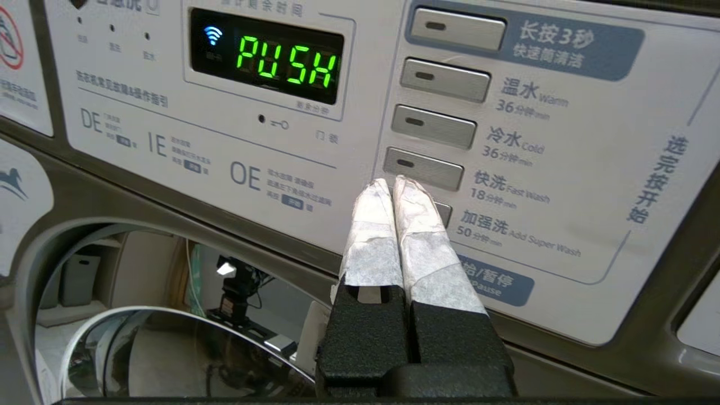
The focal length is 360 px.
sensor-to-spot at pixel 19,38 distance: 19 cm
depth of the spot at pixel 36,148: 23 cm
the spot at pixel 518,71–the spot at pixel 376,93 distance: 5 cm
spatial distance the spot at pixel 526,316 to the spot at pixel 226,230: 14 cm
the spot at pixel 226,230 z-depth: 18 cm
